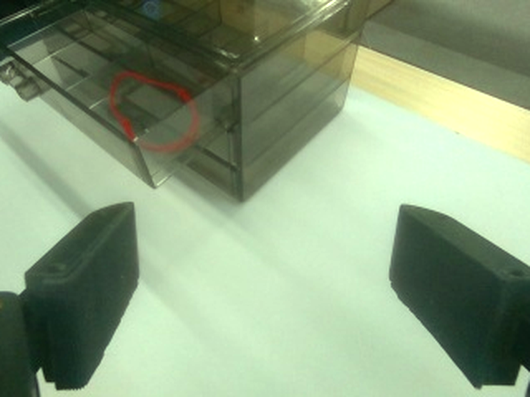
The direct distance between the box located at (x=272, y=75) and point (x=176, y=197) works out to 5 inches.
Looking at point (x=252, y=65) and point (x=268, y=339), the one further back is point (x=268, y=339).
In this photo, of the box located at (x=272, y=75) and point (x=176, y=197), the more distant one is point (x=176, y=197).
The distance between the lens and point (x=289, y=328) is 8 inches.
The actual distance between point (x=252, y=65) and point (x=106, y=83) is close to 6 inches.
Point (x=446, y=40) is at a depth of 64 inches.
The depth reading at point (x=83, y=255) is 3 inches.
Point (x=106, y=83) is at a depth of 11 inches.
